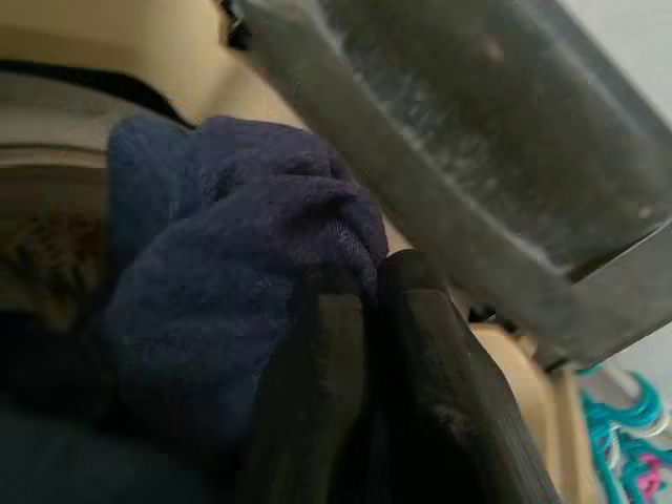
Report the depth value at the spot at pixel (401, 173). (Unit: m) roughly 0.340 m
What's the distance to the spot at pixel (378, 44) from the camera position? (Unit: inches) roughly 12.6 in
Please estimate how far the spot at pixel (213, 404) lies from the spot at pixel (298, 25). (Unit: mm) roughly 312 mm
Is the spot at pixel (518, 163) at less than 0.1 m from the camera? no
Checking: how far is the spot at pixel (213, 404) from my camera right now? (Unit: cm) roughly 8.8 cm
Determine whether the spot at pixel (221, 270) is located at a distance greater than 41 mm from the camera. yes
